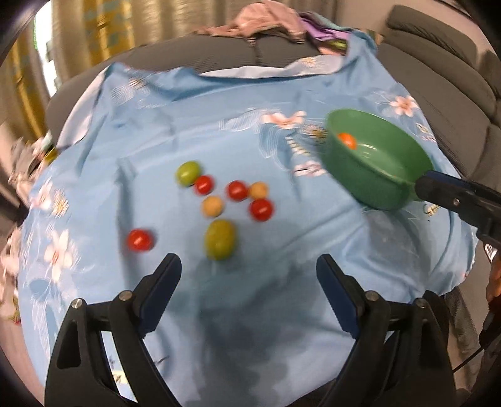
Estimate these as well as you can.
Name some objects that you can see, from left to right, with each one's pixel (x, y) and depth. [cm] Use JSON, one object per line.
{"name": "red cherry tomato", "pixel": [138, 240], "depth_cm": 18.8}
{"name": "green round fruit", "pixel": [187, 173], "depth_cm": 25.3}
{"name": "red cherry tomato", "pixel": [204, 185], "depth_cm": 24.8}
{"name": "small orange-yellow fruit", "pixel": [212, 206], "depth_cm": 22.7}
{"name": "green round fruit", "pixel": [220, 238], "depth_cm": 18.8}
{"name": "red cherry tomato", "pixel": [236, 190], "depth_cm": 24.2}
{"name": "blue floral tablecloth", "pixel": [257, 327], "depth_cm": 15.1}
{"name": "small orange-yellow fruit", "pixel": [258, 190], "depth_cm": 23.9}
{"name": "red cherry tomato", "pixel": [261, 210], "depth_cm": 22.1}
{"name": "orange cherry tomato", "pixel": [348, 139], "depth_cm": 28.8}
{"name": "green bowl", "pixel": [385, 166], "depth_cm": 30.0}

